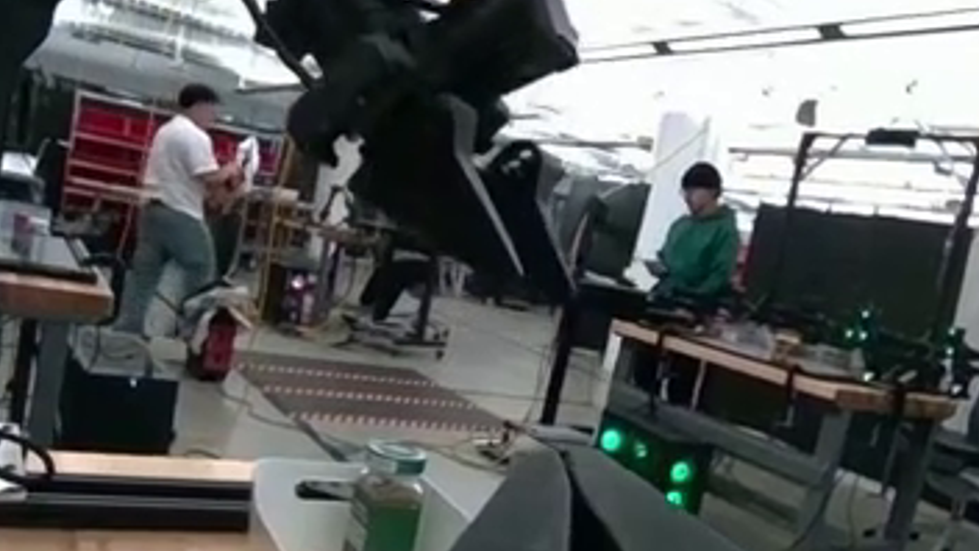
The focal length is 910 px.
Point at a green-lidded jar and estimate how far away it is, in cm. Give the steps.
Position in the image: (387, 488)
Opposite edges: (355, 497), (421, 510)
Size in pixels = √((421 - 355)² + (510 - 497)²) = 67 px
Actual size ≈ 4.9 cm
Distance from the camera = focal length × actual size / size in pixels = 910 × 4.9 / 67 = 66.6 cm
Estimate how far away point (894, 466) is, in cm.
363.8
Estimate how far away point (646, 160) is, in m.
5.41
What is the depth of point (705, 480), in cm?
361.5
